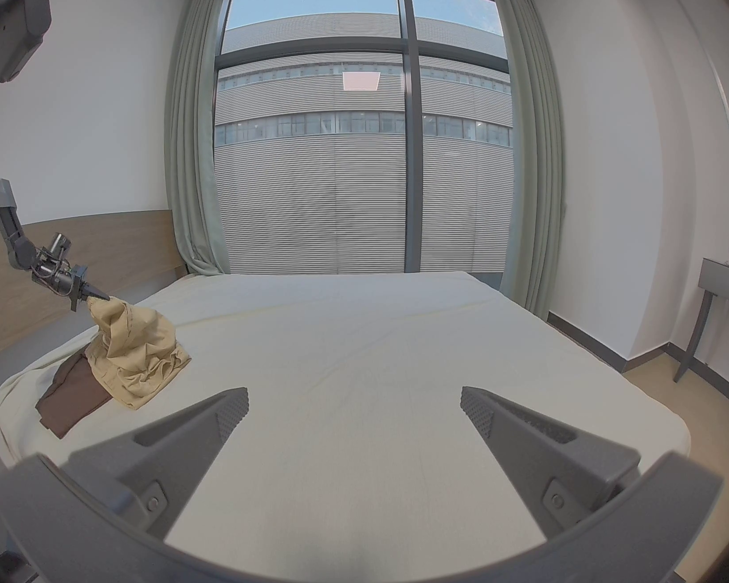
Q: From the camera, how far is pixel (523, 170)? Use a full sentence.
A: In camera coordinates, pixel (523, 170) has a depth of 1.21 m.
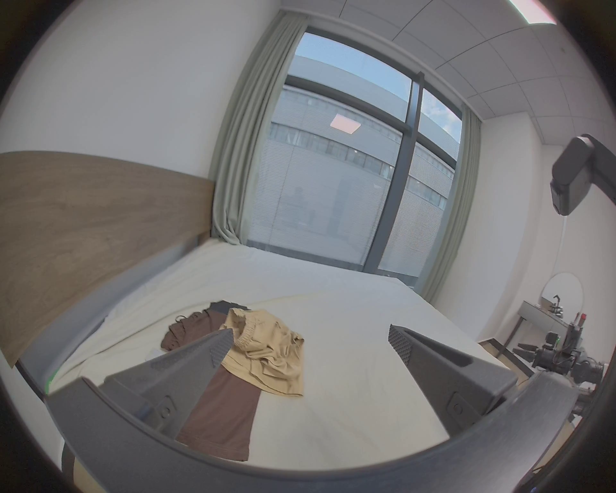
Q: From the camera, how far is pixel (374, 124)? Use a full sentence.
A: In camera coordinates, pixel (374, 124) has a depth of 1.39 m.
